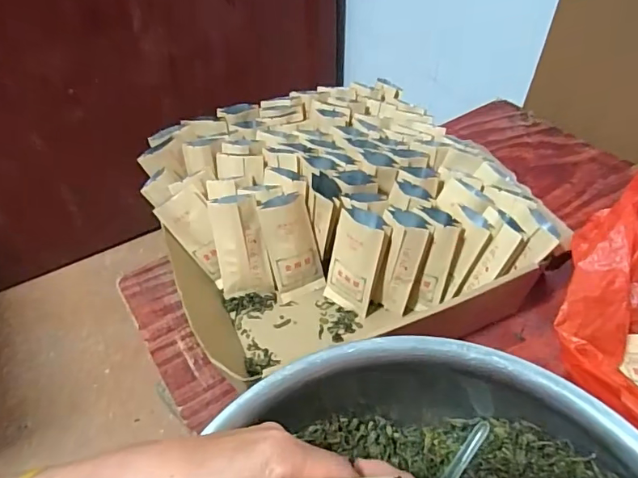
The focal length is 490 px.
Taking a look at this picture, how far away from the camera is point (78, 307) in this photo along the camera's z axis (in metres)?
1.155

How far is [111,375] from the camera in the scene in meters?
1.022

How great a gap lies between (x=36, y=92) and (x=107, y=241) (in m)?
0.392

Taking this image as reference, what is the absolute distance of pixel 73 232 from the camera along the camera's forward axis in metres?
1.112

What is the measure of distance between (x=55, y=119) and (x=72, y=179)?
132mm

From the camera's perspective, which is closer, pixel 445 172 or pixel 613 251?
pixel 613 251

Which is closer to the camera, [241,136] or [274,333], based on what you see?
[274,333]

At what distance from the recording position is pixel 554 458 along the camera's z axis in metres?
0.328

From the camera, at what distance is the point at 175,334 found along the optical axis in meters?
0.493

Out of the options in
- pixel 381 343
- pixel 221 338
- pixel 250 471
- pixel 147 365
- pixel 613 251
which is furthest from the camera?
pixel 147 365

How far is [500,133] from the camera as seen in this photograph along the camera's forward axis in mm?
700

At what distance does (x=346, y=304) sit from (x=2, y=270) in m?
0.954

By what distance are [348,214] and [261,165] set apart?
0.121 meters

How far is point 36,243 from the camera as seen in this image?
1.092 meters

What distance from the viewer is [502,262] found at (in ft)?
1.472

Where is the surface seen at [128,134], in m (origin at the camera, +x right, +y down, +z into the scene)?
(-0.394, -0.216, 1.004)

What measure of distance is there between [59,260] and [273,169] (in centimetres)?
87.4

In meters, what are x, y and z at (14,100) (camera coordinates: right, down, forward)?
(-0.554, -0.253, 0.886)

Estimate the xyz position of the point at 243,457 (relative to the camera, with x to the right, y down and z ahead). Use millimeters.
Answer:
(-41, 119, 264)

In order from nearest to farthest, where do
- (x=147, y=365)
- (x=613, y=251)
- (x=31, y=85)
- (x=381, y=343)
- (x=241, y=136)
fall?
1. (x=381, y=343)
2. (x=613, y=251)
3. (x=241, y=136)
4. (x=31, y=85)
5. (x=147, y=365)

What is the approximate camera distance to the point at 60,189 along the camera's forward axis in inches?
40.13

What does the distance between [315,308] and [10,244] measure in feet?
2.865

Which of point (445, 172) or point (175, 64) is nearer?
point (445, 172)
